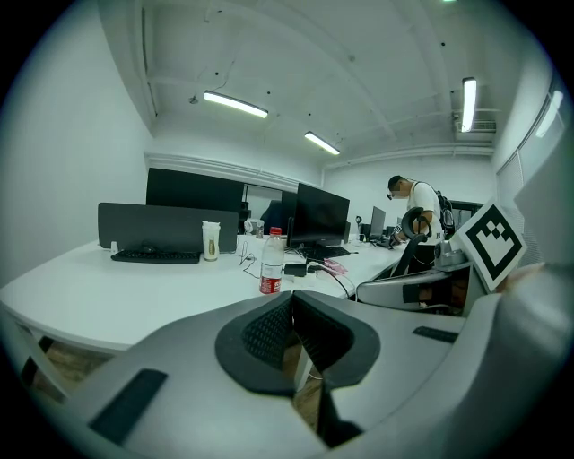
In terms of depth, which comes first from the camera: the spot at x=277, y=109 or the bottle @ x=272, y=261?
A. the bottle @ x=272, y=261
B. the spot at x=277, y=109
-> A
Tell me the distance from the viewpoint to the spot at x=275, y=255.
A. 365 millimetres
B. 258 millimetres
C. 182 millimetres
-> A
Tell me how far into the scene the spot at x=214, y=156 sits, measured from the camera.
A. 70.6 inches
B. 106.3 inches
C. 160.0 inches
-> B
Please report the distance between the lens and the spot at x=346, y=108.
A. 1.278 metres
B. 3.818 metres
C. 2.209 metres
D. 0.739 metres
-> C
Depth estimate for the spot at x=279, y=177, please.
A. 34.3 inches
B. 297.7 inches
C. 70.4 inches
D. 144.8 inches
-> D
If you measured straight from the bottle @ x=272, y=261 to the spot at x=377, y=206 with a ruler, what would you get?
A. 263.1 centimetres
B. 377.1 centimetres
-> B
